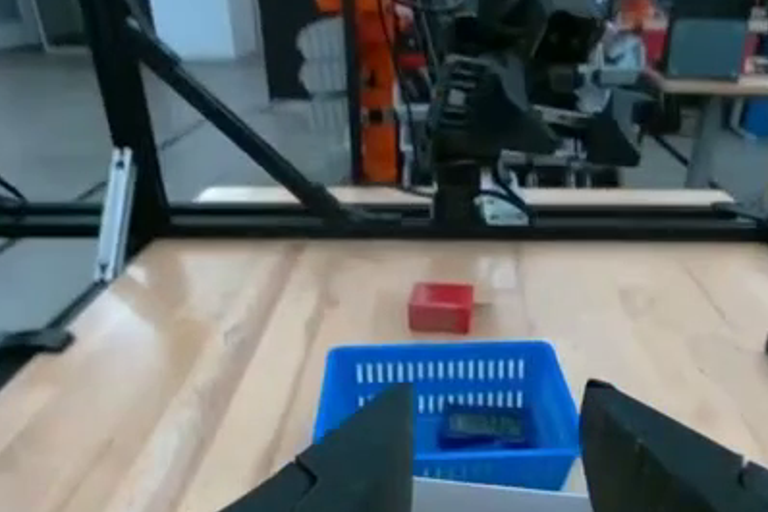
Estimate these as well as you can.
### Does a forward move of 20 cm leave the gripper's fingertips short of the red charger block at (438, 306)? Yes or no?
yes

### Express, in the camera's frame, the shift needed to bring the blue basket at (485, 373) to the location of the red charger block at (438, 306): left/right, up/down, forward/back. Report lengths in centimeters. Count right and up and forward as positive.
-3.1, 4.5, 10.1

